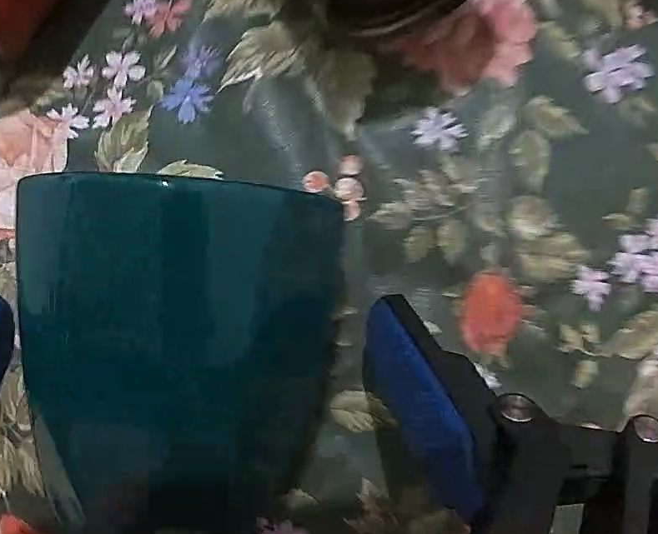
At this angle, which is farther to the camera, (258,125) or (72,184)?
(258,125)

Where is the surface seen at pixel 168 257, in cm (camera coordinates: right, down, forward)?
(-2.7, -0.1, 8.4)

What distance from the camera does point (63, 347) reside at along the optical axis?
0.293 feet

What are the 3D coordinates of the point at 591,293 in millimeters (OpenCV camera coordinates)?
(82, 12, 145)

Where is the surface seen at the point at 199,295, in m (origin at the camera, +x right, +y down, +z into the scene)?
(-0.022, 0.005, 0.087)

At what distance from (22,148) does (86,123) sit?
27 millimetres

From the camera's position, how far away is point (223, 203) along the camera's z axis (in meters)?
0.086

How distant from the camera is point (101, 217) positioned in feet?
0.270

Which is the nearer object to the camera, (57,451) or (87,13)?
(57,451)

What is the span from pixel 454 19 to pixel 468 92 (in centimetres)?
2.7

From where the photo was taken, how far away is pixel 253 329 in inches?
3.72

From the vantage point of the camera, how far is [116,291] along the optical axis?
8.4cm

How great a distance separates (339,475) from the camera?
0.142 meters

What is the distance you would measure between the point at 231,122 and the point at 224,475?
0.340 feet

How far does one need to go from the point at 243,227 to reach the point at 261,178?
0.219ft

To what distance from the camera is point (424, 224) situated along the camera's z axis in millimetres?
149

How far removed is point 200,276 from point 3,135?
12.8 centimetres

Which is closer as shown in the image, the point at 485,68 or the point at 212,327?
the point at 212,327

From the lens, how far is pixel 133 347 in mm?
87

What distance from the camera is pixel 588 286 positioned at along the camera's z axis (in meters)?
0.146

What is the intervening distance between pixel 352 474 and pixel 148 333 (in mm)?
84
